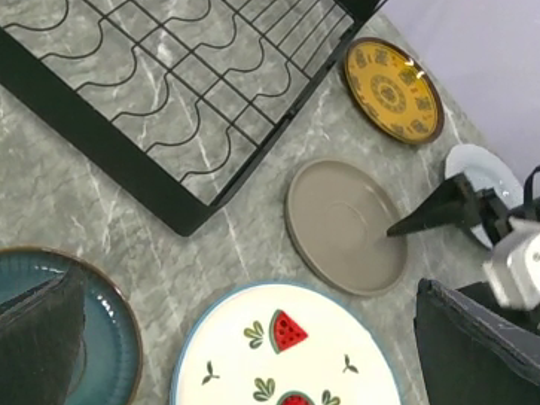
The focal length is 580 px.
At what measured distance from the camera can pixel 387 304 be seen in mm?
553

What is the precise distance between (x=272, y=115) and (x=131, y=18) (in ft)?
0.53

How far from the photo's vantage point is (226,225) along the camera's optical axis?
49.7 centimetres

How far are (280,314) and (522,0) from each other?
1.692 ft

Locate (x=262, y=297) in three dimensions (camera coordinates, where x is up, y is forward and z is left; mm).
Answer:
(-76, 467, 6)

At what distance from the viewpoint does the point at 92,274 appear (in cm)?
40.4

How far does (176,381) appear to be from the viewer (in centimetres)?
39.6

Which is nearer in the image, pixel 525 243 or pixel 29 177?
pixel 525 243

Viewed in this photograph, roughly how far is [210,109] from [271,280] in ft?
0.55

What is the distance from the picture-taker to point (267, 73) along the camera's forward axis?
23.77 inches

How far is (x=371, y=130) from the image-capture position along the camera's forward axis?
662 millimetres

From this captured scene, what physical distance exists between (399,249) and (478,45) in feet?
1.11

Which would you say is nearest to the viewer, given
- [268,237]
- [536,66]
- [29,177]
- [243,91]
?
[29,177]

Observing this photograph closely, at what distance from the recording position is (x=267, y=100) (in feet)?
1.94

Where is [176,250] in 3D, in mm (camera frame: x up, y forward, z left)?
(-38, 460, 74)

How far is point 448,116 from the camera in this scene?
0.77 meters

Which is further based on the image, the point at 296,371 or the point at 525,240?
the point at 296,371

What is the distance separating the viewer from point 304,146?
1.943ft

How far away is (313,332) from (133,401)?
6.42 inches

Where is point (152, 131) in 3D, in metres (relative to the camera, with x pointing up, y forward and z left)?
(0.059, 0.493, 0.099)

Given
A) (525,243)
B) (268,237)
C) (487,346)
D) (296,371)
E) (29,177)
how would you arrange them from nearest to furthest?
(487,346)
(525,243)
(29,177)
(296,371)
(268,237)

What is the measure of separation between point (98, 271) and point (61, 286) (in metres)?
0.28

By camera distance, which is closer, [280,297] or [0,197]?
[0,197]
